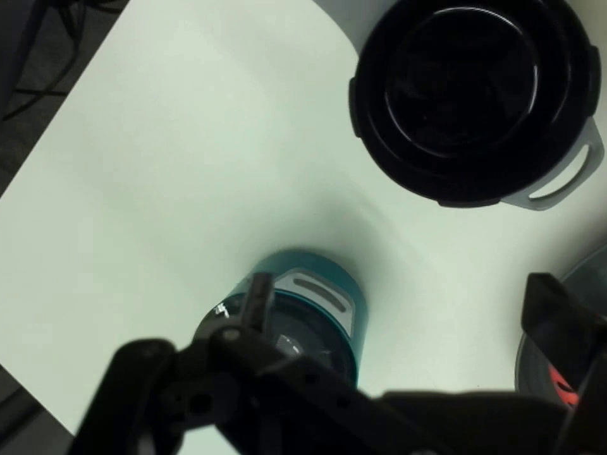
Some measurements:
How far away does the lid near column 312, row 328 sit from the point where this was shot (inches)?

Maybe 11.4 in.

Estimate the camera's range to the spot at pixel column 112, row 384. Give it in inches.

That's 3.8 in.

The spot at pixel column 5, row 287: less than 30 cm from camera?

no

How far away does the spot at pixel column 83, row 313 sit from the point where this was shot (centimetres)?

That's 46.5 cm.

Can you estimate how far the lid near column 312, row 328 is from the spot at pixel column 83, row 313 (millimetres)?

It's about 286 mm.

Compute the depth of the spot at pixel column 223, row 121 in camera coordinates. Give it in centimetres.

Roughly 35.2 cm from the viewpoint.

